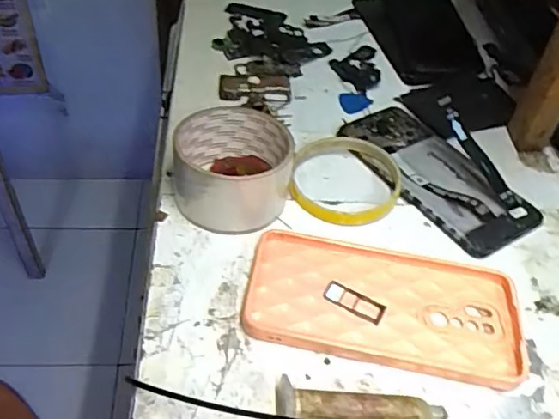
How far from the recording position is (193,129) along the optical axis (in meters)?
0.407

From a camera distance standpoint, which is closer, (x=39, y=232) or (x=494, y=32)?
(x=494, y=32)

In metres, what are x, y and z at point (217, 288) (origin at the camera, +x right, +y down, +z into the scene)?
(-0.039, 0.051, 0.355)

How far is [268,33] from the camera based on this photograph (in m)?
0.561

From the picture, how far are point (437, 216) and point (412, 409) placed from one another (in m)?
0.160

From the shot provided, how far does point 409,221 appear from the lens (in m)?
0.414

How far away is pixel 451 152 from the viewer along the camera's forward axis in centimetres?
47.3

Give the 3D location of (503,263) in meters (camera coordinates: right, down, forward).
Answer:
(0.153, 0.037, 0.395)

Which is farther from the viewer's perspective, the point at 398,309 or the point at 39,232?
the point at 39,232

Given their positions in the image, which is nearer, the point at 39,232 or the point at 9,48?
the point at 9,48

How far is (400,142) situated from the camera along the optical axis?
0.470 metres

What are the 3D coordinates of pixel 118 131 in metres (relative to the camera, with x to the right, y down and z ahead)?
(-0.502, -0.242, 1.714)

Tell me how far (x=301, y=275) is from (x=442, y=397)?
0.109 metres

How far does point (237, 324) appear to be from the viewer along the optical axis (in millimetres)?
337

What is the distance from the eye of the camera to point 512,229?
1.351 ft

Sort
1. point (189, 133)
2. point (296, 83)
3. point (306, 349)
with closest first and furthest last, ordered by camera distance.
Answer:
point (306, 349) < point (189, 133) < point (296, 83)

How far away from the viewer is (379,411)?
0.293 meters

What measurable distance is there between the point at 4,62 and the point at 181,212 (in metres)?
1.282

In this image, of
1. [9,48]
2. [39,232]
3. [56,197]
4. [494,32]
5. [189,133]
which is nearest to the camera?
[189,133]

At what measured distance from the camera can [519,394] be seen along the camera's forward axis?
0.328 metres

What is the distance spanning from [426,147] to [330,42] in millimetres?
175

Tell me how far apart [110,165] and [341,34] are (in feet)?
4.295

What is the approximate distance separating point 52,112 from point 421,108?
1.396 metres
